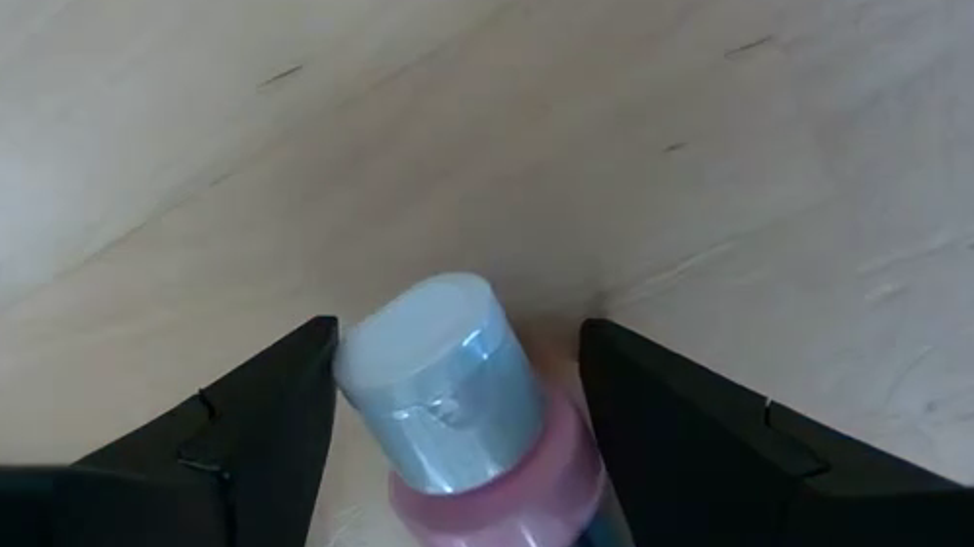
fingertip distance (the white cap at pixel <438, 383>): 2.6cm
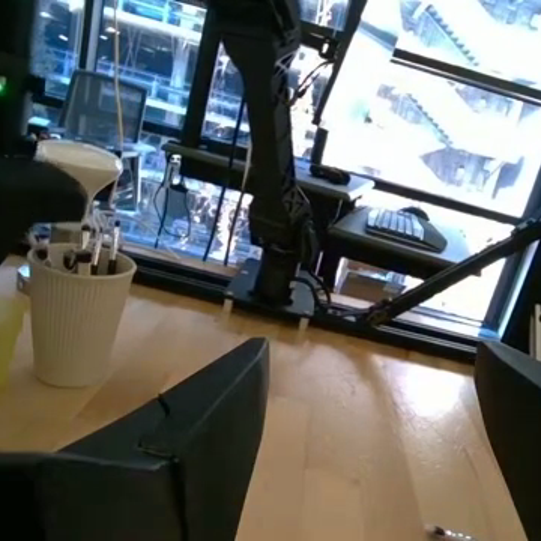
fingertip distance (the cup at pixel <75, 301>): 34.5cm
